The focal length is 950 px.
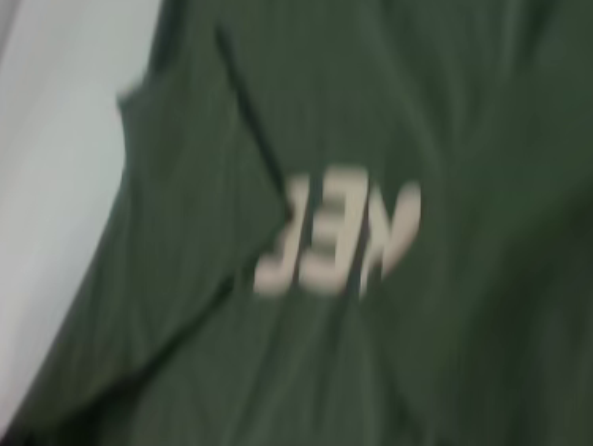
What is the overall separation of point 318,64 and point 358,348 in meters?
0.16

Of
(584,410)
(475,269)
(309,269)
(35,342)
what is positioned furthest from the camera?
(35,342)

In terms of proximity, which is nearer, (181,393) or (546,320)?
(546,320)

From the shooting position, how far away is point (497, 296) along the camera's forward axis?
0.33 meters

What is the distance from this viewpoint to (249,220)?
1.605ft

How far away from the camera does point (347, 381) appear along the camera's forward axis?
39.3 cm

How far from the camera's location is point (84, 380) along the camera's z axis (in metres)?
0.57

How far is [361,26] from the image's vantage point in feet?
1.50

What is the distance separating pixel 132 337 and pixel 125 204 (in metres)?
0.10

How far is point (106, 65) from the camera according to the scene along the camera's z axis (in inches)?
28.80

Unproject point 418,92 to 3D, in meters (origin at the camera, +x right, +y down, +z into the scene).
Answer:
(0.052, -0.056, 0.408)

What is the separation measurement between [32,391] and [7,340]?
140mm

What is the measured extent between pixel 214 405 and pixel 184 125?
178mm

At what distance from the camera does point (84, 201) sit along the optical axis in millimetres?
691

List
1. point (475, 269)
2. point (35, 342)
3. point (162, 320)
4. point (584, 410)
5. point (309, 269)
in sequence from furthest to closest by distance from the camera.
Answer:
1. point (35, 342)
2. point (162, 320)
3. point (309, 269)
4. point (475, 269)
5. point (584, 410)

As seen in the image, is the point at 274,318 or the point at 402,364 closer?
the point at 402,364

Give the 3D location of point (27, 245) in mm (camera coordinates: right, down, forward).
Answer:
(-205, 17, 760)

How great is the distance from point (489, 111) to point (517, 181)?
0.04m

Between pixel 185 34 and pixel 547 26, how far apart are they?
1.016 feet

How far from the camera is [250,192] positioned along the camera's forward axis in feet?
1.63

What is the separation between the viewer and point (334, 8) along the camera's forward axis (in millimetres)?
481

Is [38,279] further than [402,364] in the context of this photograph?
Yes

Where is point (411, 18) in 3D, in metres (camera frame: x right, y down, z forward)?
(0.052, -0.093, 0.427)
